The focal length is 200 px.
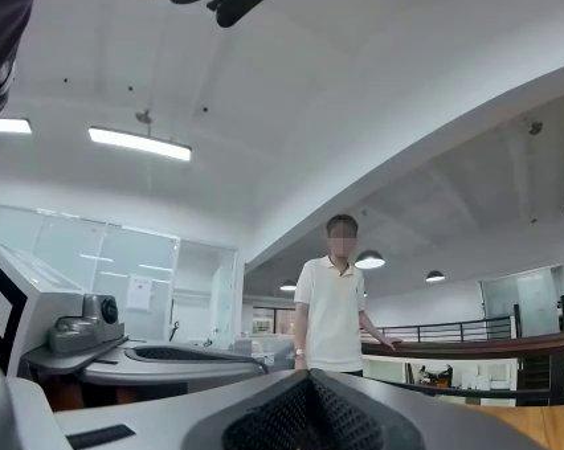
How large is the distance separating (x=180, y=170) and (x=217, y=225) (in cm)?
123.9

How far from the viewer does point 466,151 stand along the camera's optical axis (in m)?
2.606

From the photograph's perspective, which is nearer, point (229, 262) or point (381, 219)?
point (229, 262)

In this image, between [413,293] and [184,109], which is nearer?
[184,109]

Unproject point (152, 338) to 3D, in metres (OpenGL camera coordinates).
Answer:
(-2.013, -1.591, -2.480)

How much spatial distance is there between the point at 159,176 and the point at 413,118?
3970mm

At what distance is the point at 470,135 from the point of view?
40.01 inches

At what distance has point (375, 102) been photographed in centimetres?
171.4

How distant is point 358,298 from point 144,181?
3948mm

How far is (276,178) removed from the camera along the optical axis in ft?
11.049

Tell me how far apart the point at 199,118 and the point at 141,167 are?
4.291 ft

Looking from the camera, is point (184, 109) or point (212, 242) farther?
point (212, 242)

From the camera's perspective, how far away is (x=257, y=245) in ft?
11.046

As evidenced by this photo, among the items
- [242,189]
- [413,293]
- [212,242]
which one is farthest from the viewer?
[413,293]

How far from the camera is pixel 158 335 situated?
2.533 metres

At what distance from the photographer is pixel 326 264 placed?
116.9 centimetres

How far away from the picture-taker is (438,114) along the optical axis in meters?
1.085

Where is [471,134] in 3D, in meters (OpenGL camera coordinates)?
(1.248, 0.701, -1.005)

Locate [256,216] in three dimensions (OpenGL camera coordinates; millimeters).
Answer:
(-484, 166, -3815)

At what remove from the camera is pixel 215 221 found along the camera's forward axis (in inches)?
146.00

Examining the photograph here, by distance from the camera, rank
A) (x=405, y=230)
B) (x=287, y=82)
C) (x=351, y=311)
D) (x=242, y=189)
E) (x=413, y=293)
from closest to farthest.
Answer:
(x=351, y=311)
(x=287, y=82)
(x=242, y=189)
(x=405, y=230)
(x=413, y=293)

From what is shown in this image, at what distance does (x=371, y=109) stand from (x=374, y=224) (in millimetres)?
3503

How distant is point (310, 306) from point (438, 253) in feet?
21.725
